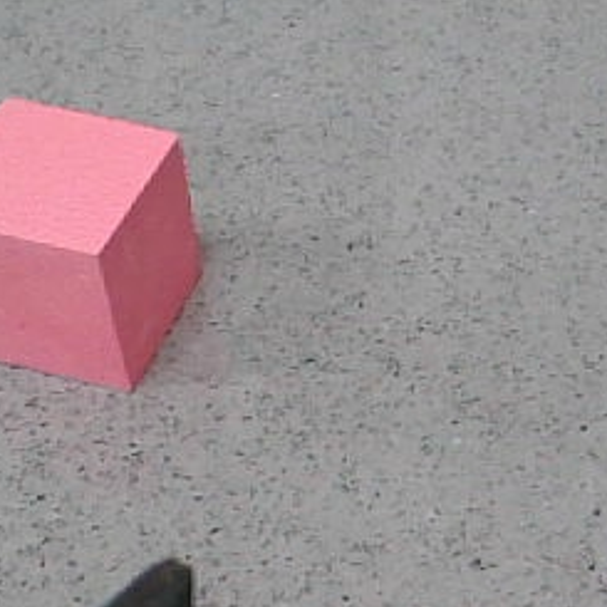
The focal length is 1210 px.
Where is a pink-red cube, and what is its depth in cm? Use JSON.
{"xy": [55, 229], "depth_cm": 35.6}
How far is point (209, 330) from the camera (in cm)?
41.4
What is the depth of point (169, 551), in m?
0.353
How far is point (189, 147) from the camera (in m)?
0.483
